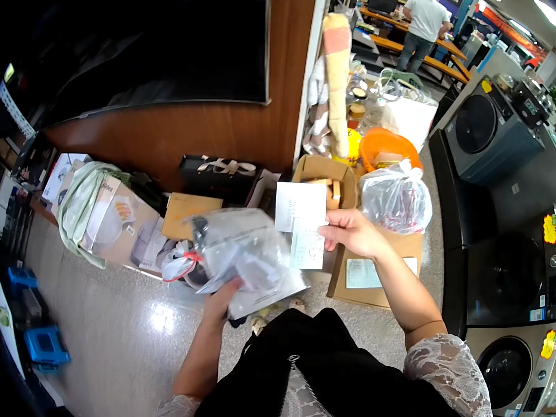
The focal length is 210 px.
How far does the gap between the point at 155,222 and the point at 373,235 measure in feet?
2.653

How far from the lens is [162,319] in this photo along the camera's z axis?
118.3cm

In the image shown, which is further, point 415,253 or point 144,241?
point 144,241

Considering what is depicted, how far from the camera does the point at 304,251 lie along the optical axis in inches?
12.99

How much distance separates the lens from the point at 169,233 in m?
0.724

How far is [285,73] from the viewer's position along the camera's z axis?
0.367 meters

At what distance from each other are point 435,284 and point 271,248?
152.3 cm

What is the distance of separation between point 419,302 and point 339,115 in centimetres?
40.4

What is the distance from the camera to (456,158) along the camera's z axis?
4.187 feet

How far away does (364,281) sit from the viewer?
51.0 centimetres

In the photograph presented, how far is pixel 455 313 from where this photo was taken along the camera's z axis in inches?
36.05

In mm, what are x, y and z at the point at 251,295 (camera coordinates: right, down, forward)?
(-50, 158, 365)

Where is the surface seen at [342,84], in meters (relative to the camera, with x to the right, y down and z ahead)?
(0.118, -0.241, 0.347)

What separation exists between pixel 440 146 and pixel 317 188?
6.278ft

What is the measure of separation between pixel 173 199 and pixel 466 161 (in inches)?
77.09

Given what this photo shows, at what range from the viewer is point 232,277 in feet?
1.201

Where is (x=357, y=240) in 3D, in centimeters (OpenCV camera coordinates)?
(11.5, 4.6, 29.2)

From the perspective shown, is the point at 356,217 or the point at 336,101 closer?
the point at 356,217

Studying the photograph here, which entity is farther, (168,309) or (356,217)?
(168,309)

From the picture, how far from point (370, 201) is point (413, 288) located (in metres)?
0.276

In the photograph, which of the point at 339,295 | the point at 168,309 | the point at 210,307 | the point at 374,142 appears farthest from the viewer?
the point at 168,309

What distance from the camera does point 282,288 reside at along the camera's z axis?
369 millimetres

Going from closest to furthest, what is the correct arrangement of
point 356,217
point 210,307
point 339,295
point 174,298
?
point 356,217 < point 210,307 < point 339,295 < point 174,298
